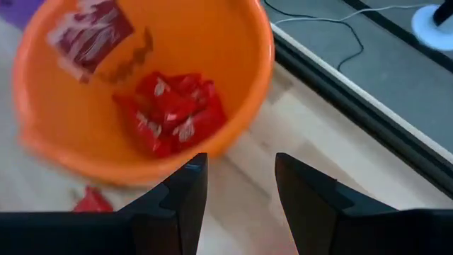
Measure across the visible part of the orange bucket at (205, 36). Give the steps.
Physical size: about 15.4 cm
Edge pixels: (14, 92), (266, 92)
Size in pixels = 266 - 14 = 252 px
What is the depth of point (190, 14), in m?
0.207
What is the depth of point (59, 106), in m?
0.161
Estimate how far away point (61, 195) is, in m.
0.252
